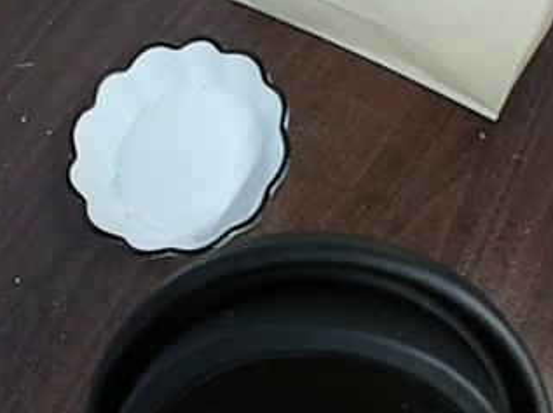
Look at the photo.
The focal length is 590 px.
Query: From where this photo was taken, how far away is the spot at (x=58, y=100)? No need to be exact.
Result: 417 mm.
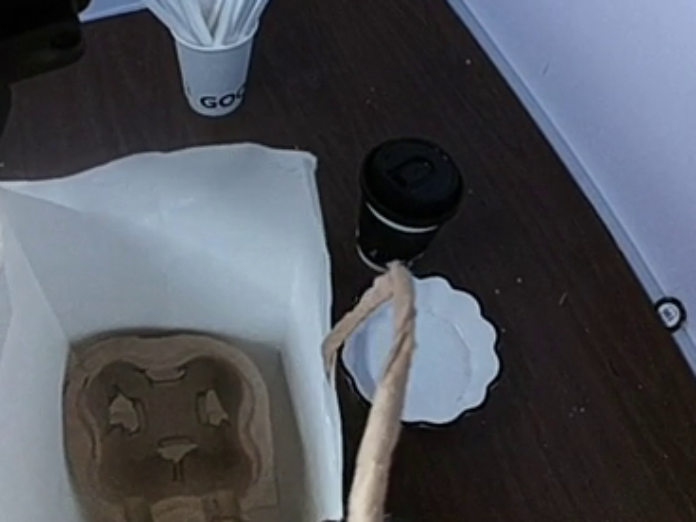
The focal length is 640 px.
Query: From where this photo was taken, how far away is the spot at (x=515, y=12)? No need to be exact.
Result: 760 mm.
